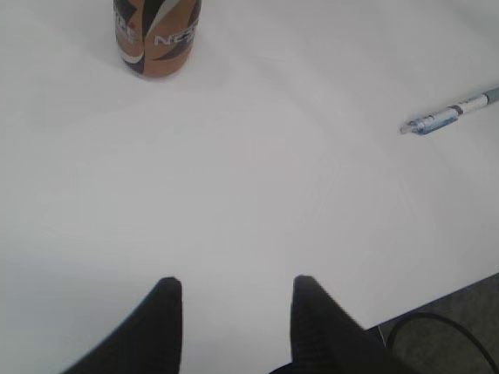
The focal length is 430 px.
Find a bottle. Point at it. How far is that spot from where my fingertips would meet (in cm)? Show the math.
Where the fingertips would meet: at (238, 307), depth ~ 12.0 cm
Bottle: at (154, 30), depth ~ 27.5 cm
Ahead = object depth - fingertip depth = 27.5 - 12.0 = 15.5 cm
Right of the fingertips ~ -5.0 cm
Down from the fingertips ~ -13.7 cm
Straight-line distance = sqrt(ahead**2 + right**2 + down**2) = sqrt(15.5**2 + (-5.0)**2 + (-13.7)**2) = 21.3 cm
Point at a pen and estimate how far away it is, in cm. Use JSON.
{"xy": [424, 125], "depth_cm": 38.2}
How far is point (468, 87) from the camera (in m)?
0.411
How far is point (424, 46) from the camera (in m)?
0.408
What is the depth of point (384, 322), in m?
0.353
